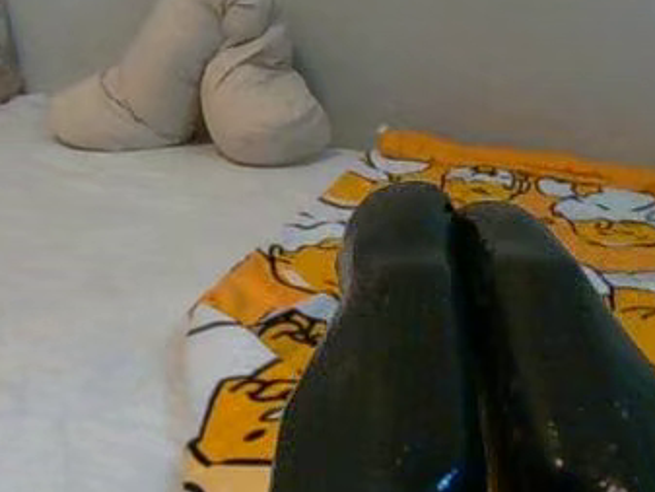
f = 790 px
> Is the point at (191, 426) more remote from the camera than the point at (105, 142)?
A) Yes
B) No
B
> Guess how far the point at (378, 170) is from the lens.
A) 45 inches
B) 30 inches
A
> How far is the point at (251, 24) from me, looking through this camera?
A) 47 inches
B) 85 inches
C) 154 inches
A
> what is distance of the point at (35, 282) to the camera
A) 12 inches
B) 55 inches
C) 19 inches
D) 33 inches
D
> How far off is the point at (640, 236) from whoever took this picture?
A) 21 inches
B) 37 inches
B
